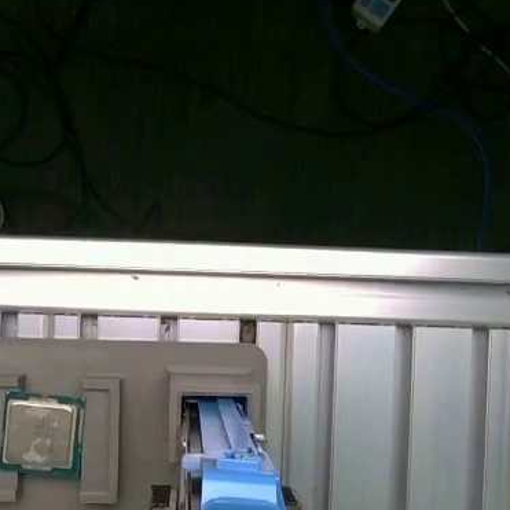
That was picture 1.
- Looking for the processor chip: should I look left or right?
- Left
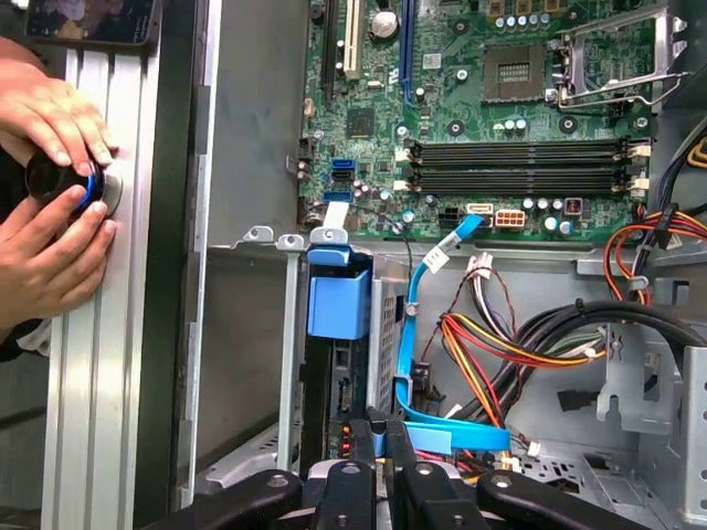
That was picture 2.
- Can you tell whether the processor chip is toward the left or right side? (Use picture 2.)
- Right
